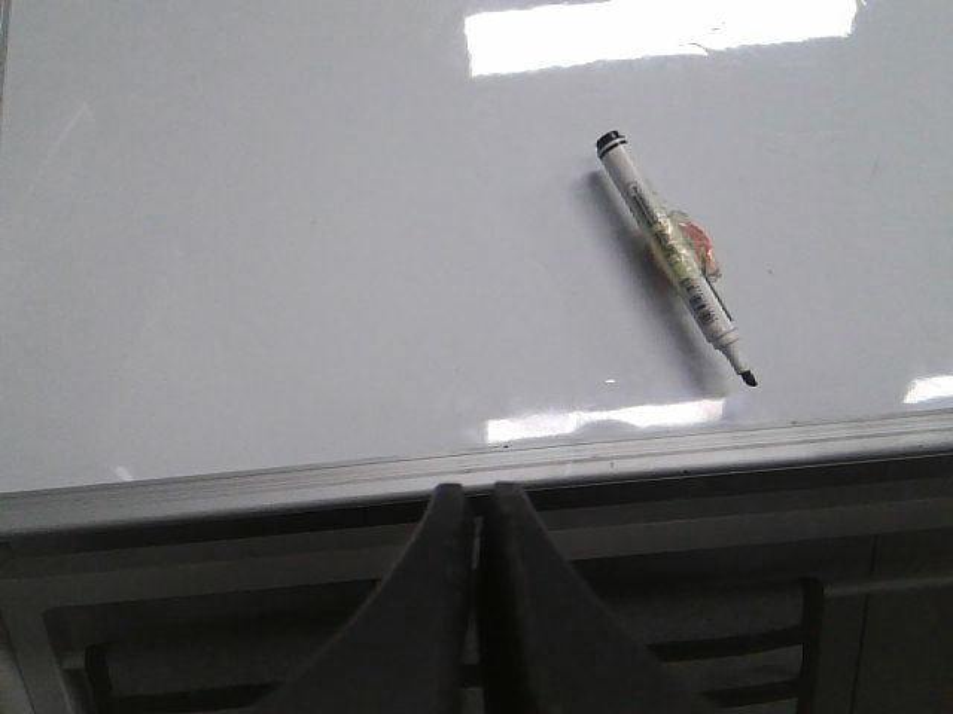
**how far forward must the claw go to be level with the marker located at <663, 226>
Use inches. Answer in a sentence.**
Along the gripper's pointing direction, the marker located at <663, 226> lies ahead of the fingertips by 9.4 inches.

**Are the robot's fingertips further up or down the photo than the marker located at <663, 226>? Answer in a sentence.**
In the photo, the robot's fingertips appear further down.

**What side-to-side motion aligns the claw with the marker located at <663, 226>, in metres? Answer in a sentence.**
The side-to-side move that centers the gripper on the marker located at <663, 226> is 0.090 metres right.

